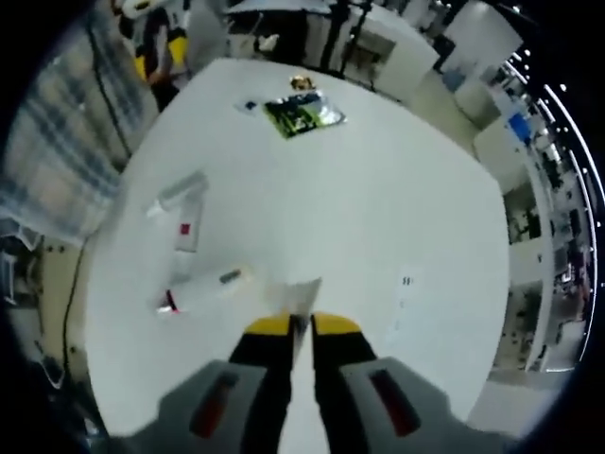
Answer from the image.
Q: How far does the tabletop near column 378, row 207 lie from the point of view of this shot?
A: Looks like 0.340 m.
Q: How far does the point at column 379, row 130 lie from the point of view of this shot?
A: Looks like 0.398 m.
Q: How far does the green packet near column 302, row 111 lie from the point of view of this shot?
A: Looks like 0.367 m.
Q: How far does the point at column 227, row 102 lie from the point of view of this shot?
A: Looks like 0.346 m.
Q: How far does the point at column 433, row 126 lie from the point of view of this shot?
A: Looks like 1.600 m.
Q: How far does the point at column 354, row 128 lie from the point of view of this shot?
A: Looks like 0.384 m.
